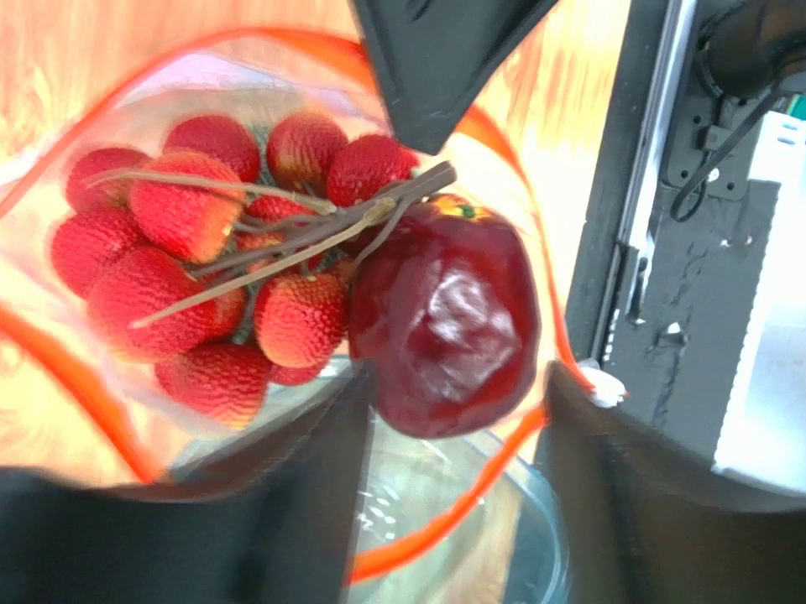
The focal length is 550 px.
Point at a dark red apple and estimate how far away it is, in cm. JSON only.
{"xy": [448, 320], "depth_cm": 15.0}
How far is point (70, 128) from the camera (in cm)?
32.9
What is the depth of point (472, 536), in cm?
42.0
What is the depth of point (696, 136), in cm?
40.3
